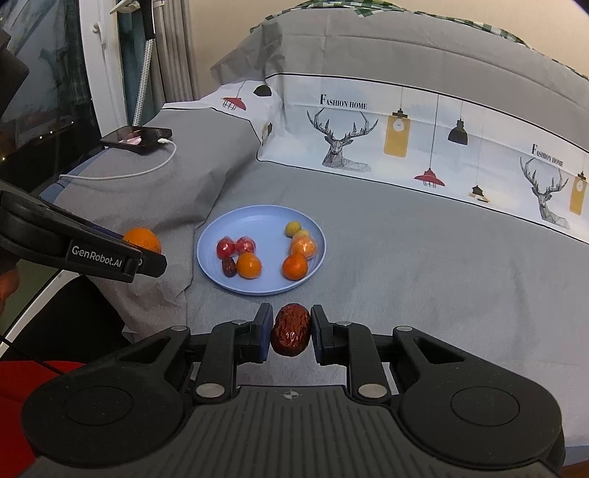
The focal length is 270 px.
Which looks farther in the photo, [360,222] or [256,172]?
[256,172]

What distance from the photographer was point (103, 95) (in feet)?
2.705

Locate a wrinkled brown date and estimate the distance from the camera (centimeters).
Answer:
(291, 329), 11.9 centimeters

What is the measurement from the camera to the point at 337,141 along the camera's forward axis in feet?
2.313

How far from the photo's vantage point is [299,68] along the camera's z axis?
2.132 ft

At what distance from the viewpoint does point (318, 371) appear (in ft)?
0.962

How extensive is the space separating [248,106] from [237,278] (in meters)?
0.467

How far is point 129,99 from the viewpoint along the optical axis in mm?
817

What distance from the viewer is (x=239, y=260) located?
1.286 feet

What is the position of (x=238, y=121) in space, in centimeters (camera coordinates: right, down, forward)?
(-12.3, -28.2, 57.0)

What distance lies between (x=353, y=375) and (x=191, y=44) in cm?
127.5

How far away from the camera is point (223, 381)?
6.1 centimetres

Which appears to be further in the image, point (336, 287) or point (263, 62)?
point (263, 62)

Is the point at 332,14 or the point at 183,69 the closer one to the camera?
the point at 332,14

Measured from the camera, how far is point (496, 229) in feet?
1.562

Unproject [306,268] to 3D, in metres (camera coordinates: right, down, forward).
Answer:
(0.018, 0.031, 0.384)

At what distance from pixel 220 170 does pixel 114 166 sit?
0.198 meters

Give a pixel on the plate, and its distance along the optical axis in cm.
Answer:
(258, 221), 48.9 cm

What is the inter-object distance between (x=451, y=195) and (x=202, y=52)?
109.6cm
